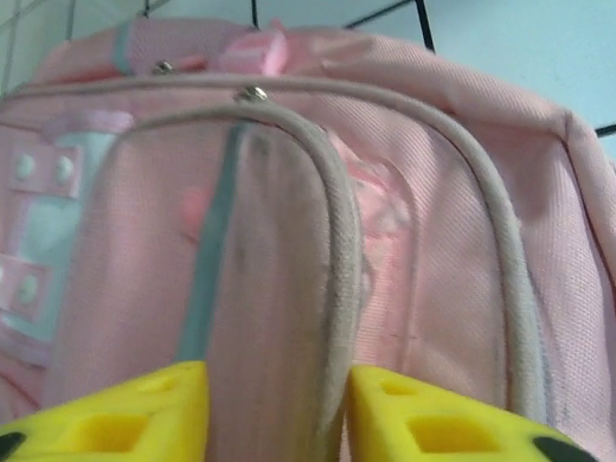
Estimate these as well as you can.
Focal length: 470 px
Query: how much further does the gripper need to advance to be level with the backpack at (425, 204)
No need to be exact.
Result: 3 inches.
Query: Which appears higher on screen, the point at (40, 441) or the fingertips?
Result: The fingertips.
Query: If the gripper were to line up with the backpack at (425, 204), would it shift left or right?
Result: Right.
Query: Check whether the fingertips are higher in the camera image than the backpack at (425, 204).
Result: No.
